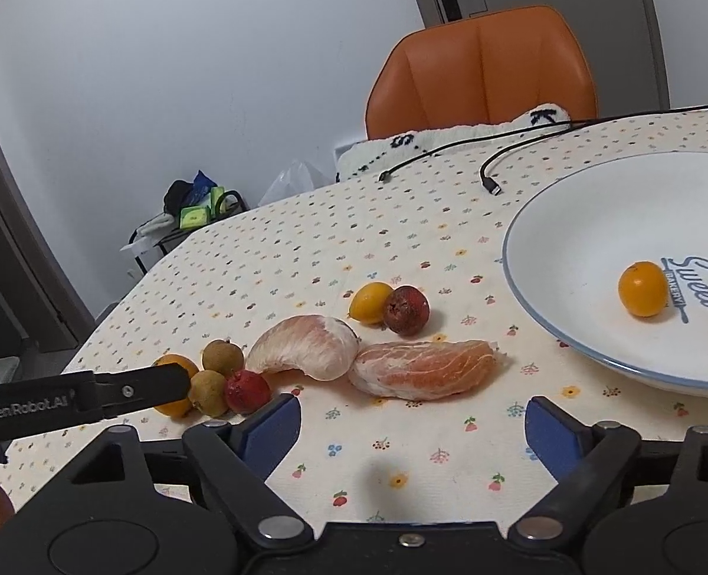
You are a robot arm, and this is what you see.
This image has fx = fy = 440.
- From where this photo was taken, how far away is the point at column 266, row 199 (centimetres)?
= 168.0
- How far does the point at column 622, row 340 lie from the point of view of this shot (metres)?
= 0.171
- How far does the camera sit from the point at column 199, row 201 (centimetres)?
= 191.5
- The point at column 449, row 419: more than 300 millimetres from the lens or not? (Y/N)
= N
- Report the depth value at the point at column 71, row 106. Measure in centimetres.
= 189.8
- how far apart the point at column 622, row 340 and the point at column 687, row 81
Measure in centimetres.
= 156.4
